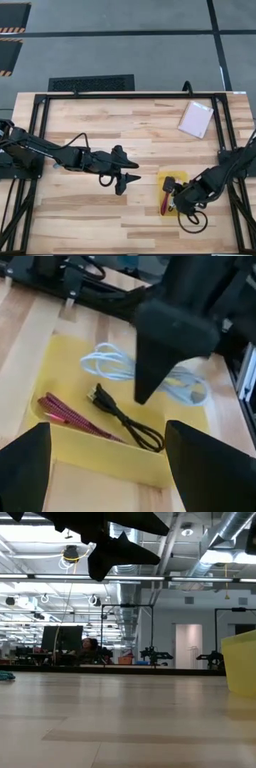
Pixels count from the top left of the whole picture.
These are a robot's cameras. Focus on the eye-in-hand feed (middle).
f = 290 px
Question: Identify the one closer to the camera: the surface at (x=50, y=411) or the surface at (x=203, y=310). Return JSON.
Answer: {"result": "surface at (x=203, y=310)"}

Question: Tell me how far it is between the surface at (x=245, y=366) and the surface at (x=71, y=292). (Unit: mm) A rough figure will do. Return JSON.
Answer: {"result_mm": 320}

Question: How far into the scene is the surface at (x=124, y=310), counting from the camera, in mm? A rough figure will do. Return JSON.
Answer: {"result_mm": 516}

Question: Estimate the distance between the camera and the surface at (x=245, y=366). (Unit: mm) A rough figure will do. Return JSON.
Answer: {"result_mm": 526}

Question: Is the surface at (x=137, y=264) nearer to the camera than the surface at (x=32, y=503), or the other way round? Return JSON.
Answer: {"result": "surface at (x=32, y=503)"}

